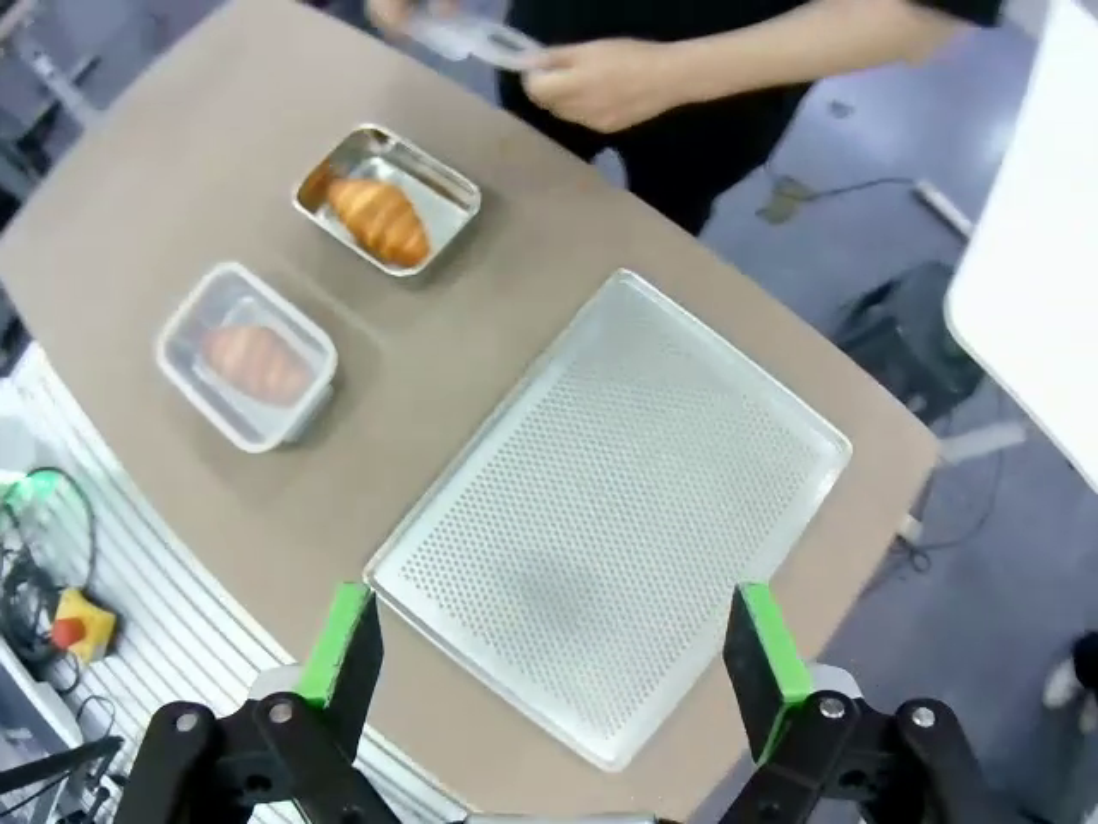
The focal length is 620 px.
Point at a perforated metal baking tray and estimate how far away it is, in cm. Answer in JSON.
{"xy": [601, 517], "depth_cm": 57.9}
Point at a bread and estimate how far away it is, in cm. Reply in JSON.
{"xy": [380, 217], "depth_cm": 59.3}
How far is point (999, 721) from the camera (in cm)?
133.7
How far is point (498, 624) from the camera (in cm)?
55.8
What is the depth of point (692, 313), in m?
0.62
